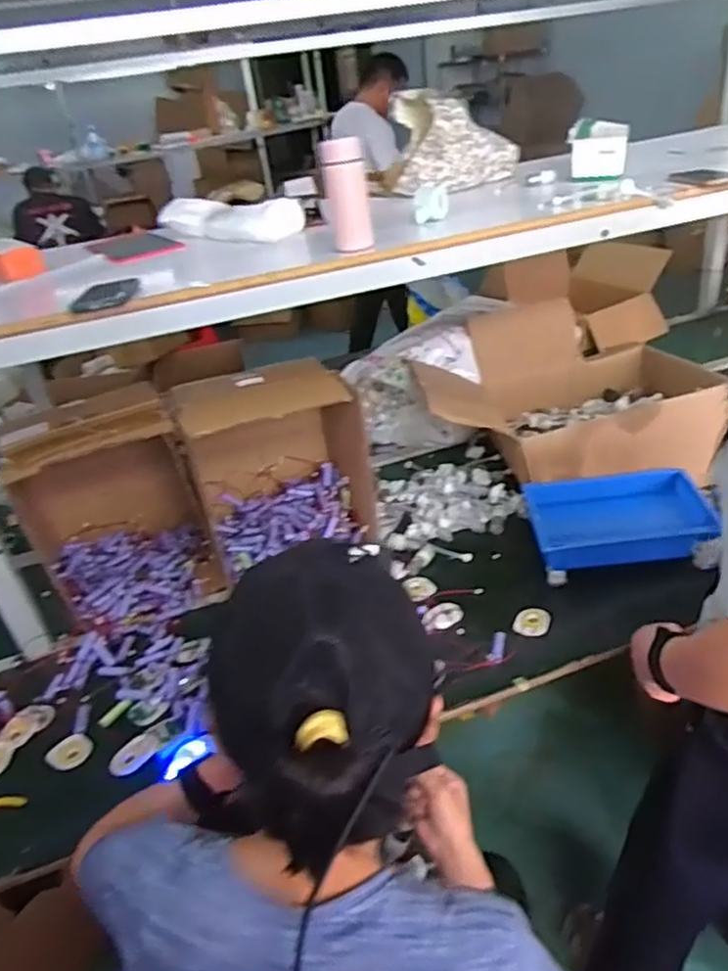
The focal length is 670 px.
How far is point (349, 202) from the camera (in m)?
1.016
